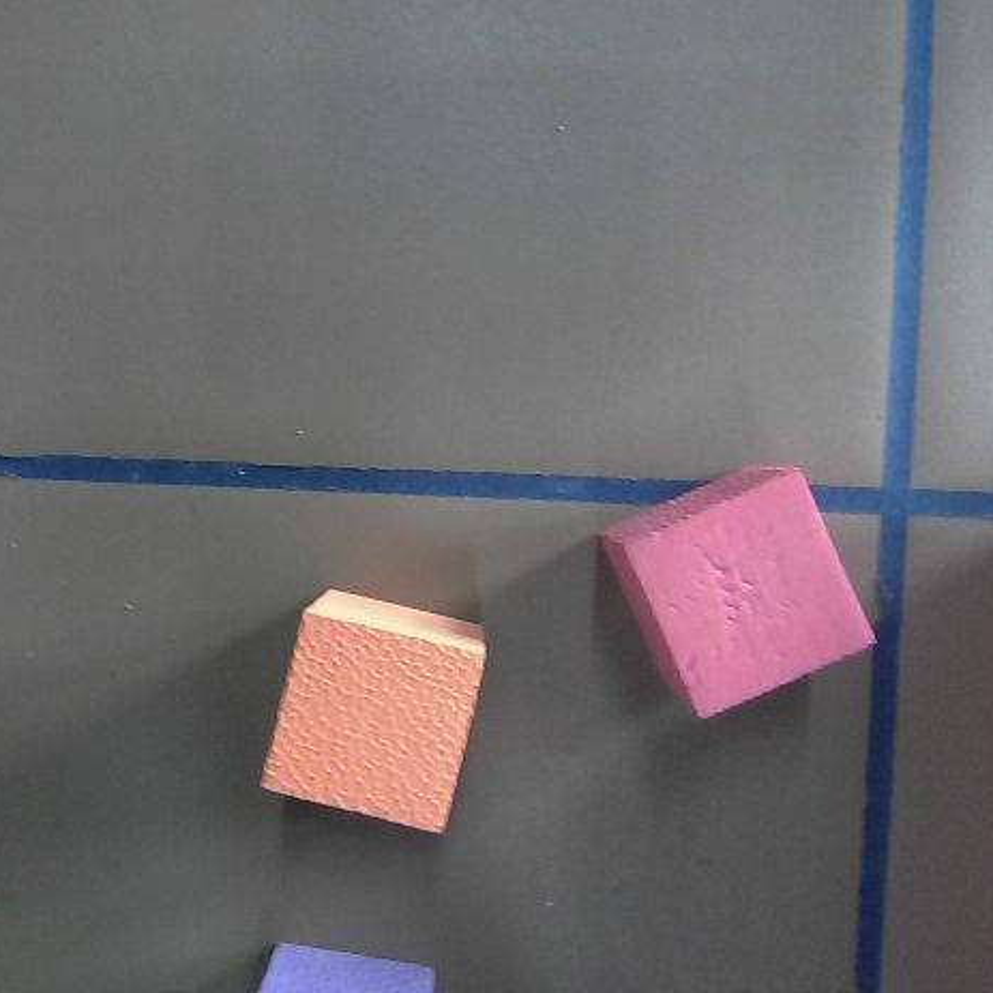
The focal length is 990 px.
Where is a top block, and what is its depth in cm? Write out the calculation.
Position in the image: (378, 708)
Opposite edges: (287, 686), (466, 731)
Size in the image = √((466 - 287)² + (731 - 686)²) = 185 px
Physical size ≈ 5.9 cm
Distance from the camera = focal length × physical size / size in the image = 990 × 5.9 / 185 = 31.6 cm
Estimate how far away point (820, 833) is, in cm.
36.8
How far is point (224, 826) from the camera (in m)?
0.38
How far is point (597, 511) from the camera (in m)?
0.37
